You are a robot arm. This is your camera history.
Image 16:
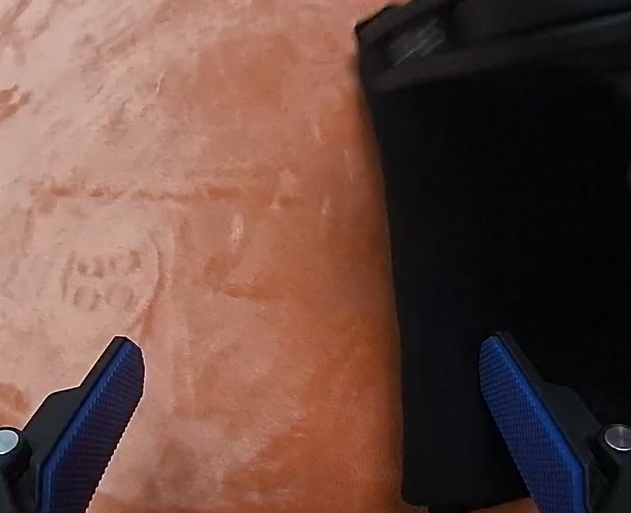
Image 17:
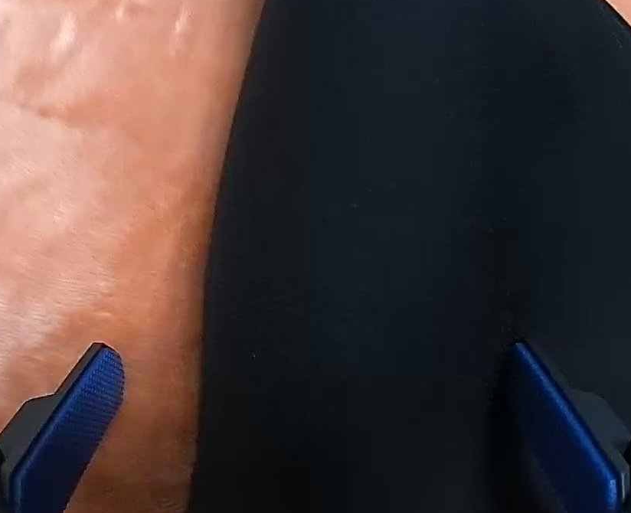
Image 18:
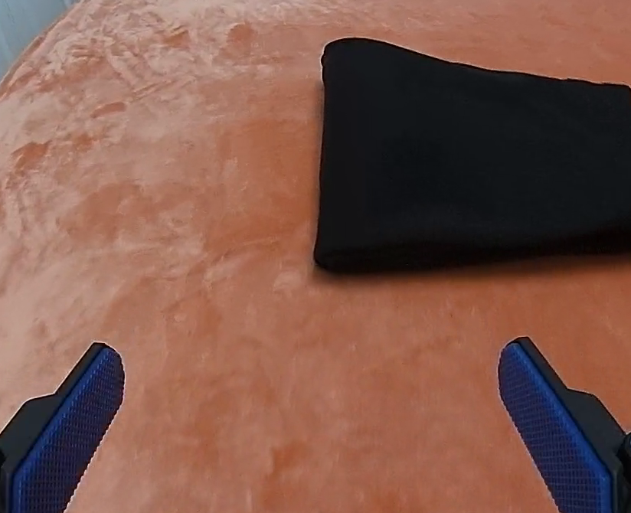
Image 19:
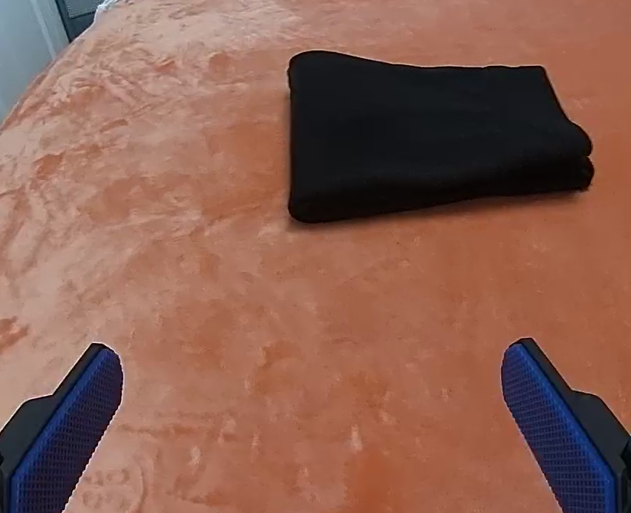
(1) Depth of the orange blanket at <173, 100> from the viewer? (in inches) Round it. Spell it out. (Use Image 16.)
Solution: Ten inches.
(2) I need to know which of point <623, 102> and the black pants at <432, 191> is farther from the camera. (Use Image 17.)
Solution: Point <623, 102>.
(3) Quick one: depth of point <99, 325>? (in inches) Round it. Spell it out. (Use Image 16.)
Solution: Eight inches.
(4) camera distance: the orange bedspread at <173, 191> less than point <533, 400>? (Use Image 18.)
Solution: No.
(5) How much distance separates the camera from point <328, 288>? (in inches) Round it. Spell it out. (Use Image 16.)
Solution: Eight inches.
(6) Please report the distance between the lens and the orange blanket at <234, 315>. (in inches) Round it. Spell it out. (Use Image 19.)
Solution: Fourteen inches.
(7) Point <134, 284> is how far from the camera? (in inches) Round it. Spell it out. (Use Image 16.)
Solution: Eight inches.
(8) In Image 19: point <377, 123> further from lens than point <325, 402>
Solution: Yes.
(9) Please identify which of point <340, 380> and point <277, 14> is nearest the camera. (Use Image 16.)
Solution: Point <340, 380>.
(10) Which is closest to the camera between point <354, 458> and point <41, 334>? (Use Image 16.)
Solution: Point <354, 458>.
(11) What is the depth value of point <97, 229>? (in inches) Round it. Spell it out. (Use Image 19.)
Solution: Seventeen inches.
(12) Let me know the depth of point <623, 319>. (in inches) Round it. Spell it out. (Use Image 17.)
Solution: Five inches.
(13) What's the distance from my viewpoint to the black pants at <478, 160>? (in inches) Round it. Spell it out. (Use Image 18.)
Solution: Twelve inches.
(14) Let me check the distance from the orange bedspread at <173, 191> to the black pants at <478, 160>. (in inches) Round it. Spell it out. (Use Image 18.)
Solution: Ten inches.
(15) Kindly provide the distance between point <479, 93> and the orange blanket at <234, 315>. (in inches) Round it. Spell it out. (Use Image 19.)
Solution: Thirteen inches.
